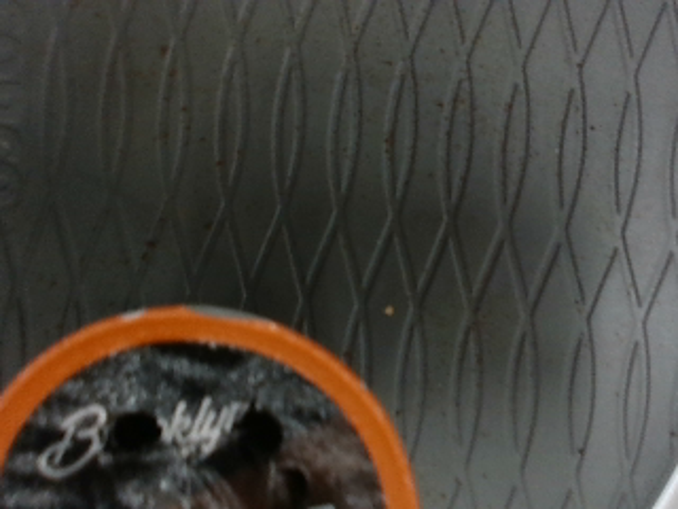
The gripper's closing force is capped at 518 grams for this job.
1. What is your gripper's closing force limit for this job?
518 grams.
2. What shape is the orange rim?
Round, like a circle.
3. How much distance separates the camera from pixel 58,147? (Unit: mm) Number only.
112
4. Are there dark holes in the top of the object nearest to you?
Yes, there are.
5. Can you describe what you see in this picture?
A round, orange-rimmed pod with a dark printed lid punctured by holes sits at the lower left, in front of a grey surface with a raised wavy pattern.
6. How much distance separates the camera from pixel 486,406? (Unit: mm) Number only.
116
7. how far away is the grey patterned mat at 424,170 from the camera in this shot
(Unit: mm) Number only.
115
